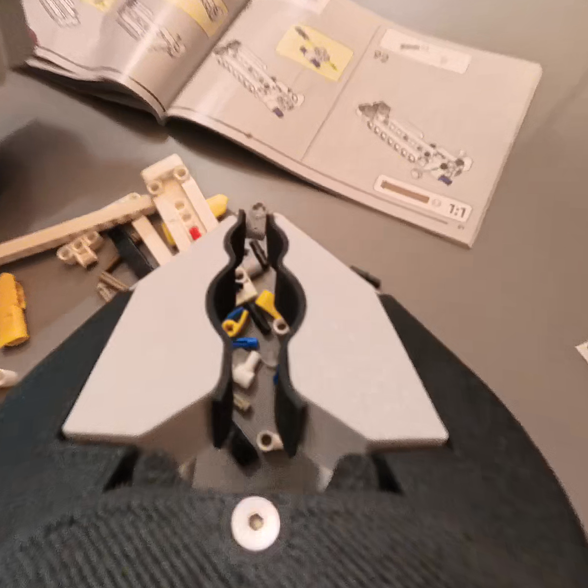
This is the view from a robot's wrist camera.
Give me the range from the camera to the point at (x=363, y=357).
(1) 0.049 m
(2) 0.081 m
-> 2
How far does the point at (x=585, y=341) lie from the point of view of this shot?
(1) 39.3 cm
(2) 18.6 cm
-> 2
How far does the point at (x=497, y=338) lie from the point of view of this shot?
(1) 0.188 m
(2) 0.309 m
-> 1
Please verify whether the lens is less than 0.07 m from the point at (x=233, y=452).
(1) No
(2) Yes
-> 1
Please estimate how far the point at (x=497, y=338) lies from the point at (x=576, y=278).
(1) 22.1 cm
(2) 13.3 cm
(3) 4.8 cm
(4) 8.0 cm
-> 3
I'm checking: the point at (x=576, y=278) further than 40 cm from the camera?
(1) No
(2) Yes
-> 1
